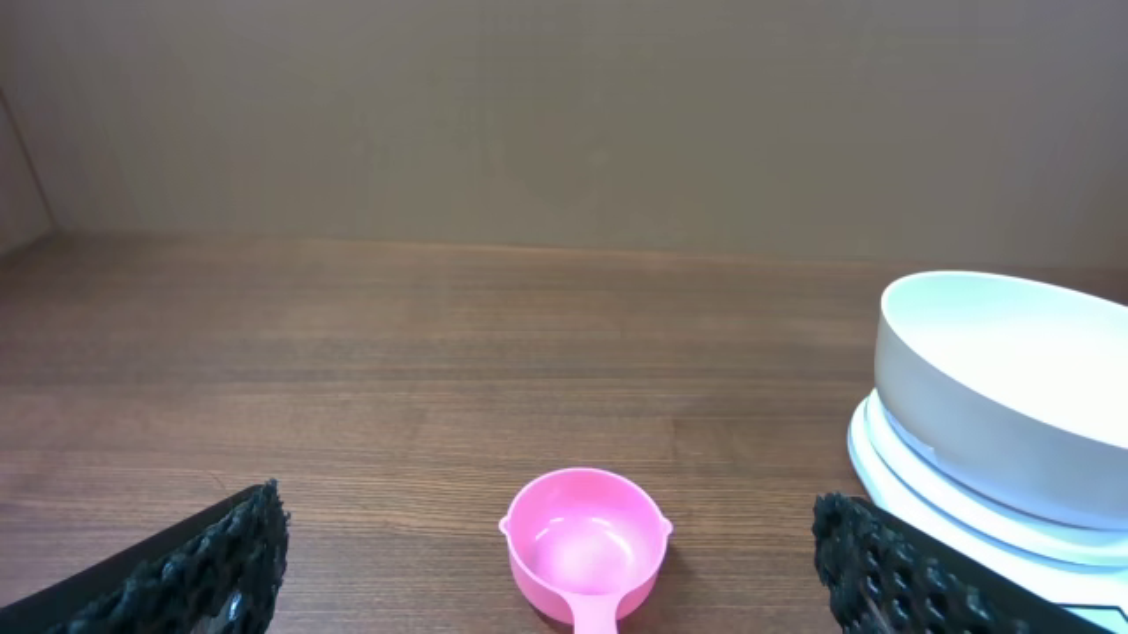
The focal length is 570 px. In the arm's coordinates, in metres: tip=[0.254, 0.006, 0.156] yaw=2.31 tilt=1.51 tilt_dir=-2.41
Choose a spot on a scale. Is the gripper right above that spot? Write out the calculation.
Scale: pixel (899, 485)
Spot straight below the gripper: below the image
Gap right in the image ~ 0.186 m
Gap up in the image ~ 0.155 m
Image right, in the arm's axes = (cos(yaw), sin(yaw)) = (cos(2.31), sin(2.31)) = (-0.674, 0.739)
Image up, in the arm's axes = (-sin(yaw), cos(yaw)) = (-0.739, -0.674)
Move = gap right * image right + gap up * image up = 0.186 * (-0.674, 0.739) + 0.155 * (-0.739, -0.674) = (-0.240, 0.033) m
New position = tip + move = (0.254, 0.006) + (-0.240, 0.033) = (0.014, 0.039) m
Length of the move = sqrt((-0.240)**2 + 0.033**2) = 0.242 m
Lined up (within 0.02 m)? 0.242 >= 0.02, so no
